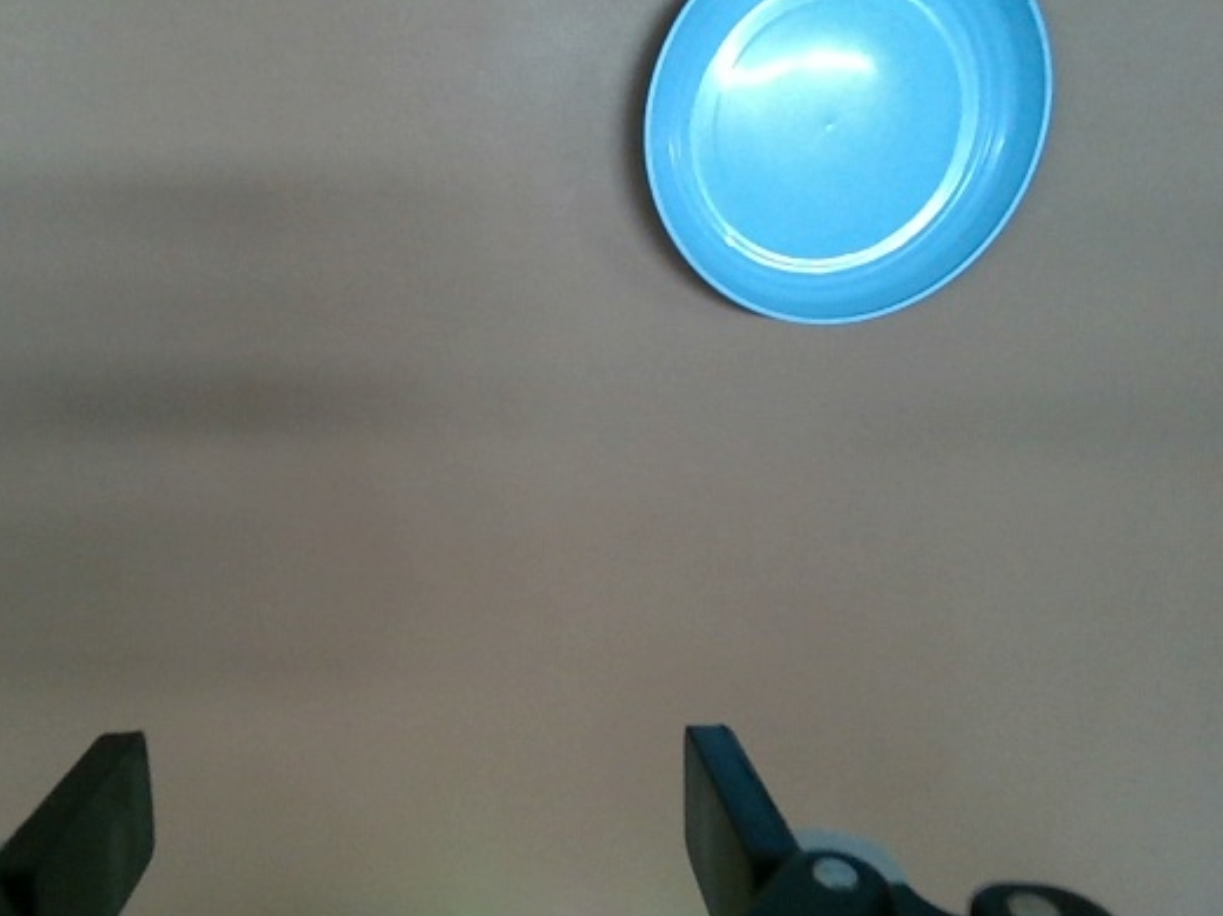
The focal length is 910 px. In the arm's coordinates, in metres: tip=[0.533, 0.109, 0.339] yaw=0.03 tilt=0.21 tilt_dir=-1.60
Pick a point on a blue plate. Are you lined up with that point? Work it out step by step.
Blue plate: pixel (853, 99)
Going straight down, the gripper lands at: (458, 319)
Error right in the image ≈ 0.199 m
Error up in the image ≈ 0.109 m
Image right, in the arm's axes = (cos(yaw), sin(yaw)) = (cos(0.03), sin(0.03)) = (1.000, 0.030)
Image up, in the arm's axes = (-sin(yaw), cos(yaw)) = (-0.030, 1.000)
Move = error right × image right + error up × image up = 0.199 × (1.000, 0.030) + 0.109 × (-0.030, 1.000) = (0.196, 0.115) m
Goal = tip + move = (0.533, 0.109) + (0.196, 0.115) = (0.729, 0.224) m
Length of the move = √(0.196² + 0.115²) = 0.227 m
Lined up (within 0.02 m)? 0.227 ≥ 0.02, so no
